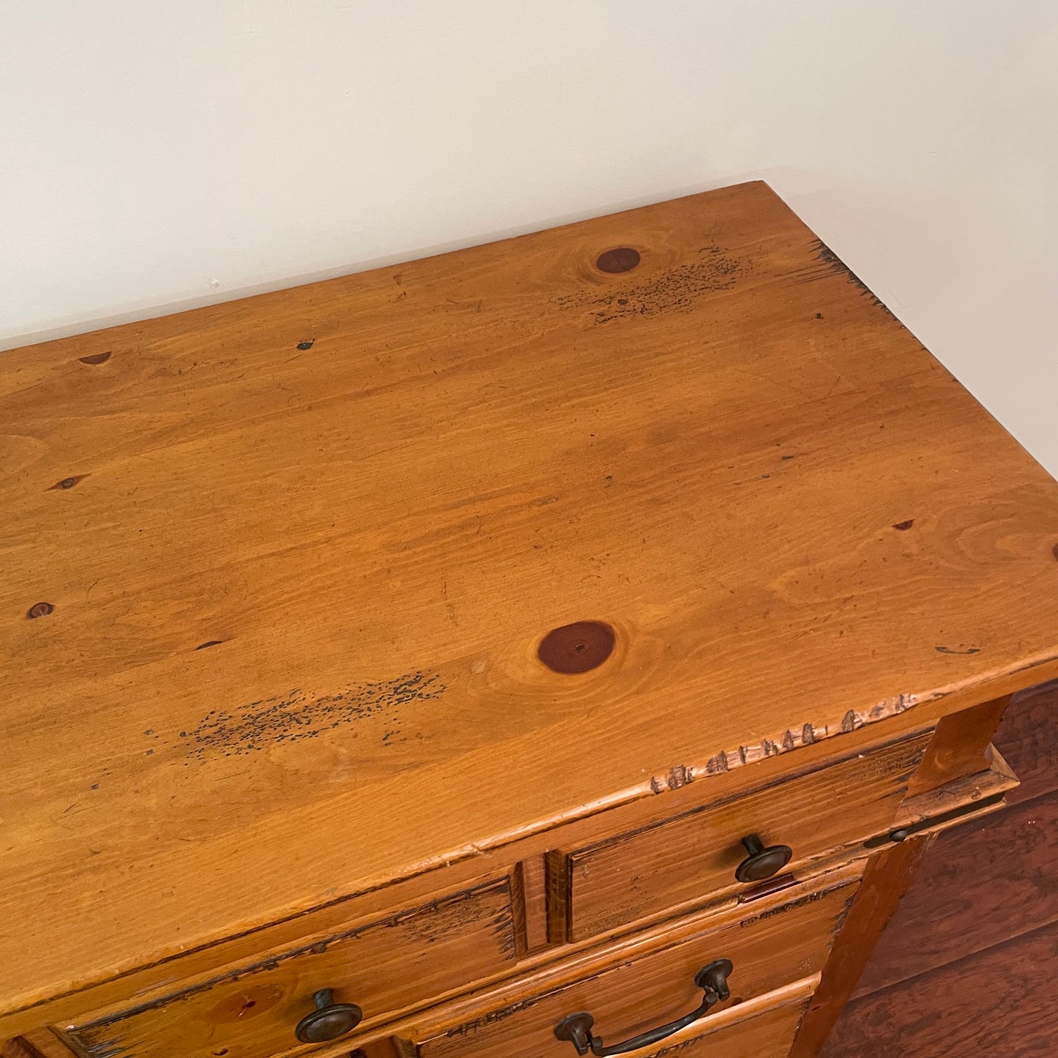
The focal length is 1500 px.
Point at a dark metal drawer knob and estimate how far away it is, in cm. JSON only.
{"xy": [328, 1019], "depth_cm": 75.4}
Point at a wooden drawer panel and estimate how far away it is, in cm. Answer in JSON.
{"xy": [720, 835], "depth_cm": 78.7}
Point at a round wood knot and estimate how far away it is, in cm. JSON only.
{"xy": [577, 646], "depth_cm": 75.1}
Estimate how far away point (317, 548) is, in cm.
80.7
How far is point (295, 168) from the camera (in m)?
0.960
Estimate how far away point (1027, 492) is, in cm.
80.7
